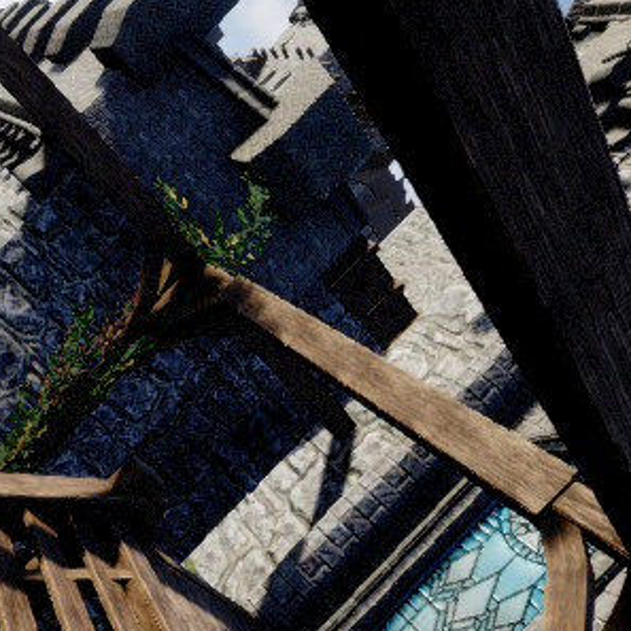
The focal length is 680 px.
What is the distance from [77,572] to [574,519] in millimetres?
3788

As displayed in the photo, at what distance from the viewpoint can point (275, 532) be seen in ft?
30.6

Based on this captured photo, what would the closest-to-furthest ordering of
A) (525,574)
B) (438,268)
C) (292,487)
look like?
(525,574)
(292,487)
(438,268)

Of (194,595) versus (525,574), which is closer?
(194,595)

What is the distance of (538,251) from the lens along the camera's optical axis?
5.70ft

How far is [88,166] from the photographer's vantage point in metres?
6.65

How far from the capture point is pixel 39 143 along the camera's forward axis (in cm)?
1225

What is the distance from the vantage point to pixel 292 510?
30.9 feet

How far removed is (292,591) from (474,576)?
207cm

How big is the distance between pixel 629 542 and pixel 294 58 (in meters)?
60.4

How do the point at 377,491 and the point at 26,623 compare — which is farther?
the point at 377,491

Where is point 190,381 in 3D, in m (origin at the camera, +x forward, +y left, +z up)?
(12.36, 2.37, -1.24)

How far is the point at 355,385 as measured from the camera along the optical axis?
518cm

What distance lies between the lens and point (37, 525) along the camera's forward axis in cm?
556

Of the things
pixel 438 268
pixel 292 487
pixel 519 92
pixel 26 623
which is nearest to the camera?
pixel 519 92

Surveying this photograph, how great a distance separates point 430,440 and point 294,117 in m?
7.47

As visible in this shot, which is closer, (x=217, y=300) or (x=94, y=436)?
(x=217, y=300)

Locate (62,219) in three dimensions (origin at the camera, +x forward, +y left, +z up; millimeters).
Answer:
(11437, 4435, 1665)

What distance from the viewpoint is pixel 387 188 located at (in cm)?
6167

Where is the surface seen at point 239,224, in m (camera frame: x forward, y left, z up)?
(11.36, 1.33, 1.49)

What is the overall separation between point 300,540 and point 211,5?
29.1ft

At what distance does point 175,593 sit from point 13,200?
873cm

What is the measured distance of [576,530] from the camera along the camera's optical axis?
151 inches
